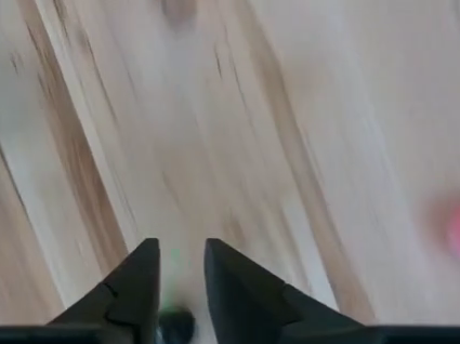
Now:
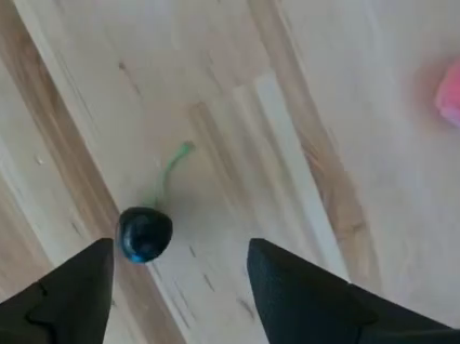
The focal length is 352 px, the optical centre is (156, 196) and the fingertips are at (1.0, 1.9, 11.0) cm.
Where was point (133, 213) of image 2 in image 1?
[163, 313]
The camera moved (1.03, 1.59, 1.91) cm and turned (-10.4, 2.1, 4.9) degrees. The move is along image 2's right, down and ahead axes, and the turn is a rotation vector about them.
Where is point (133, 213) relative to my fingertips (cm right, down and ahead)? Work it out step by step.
In image 1: (163, 313)
Lens distortion: small
Without the rotation = (163, 313) rotated by (10.4, -2.1, -4.9) degrees = (157, 245)
Disparity in y = 245 − 213 = 32 px
Pixels from centre = 245 − 196 = 49 px
Depth = (focal length × move down − pixels from centre × move ahead) / disparity = (352 × 1.59 − 49 × 1.91) / 32 = (559.68 − 93.59) / 32 = 466.09 / 32 = 14.6 cm
Right of the camera = (x − centre x) × depth / focal length = (133 − 156) × 14.6 / 352 = -1.0 cm
Down from the camera = (y − centre y) × depth / focal length = (213 − 196) × 14.6 / 352 = 0.7 cm
Offset = (right, down, depth) − fingertips = (-1.0, 0.7, 14.6) − (1.0, 1.9, 11.0) = (-2.0, -1.2, 3.6) cm
Would the fingertips close on that exact spot? no
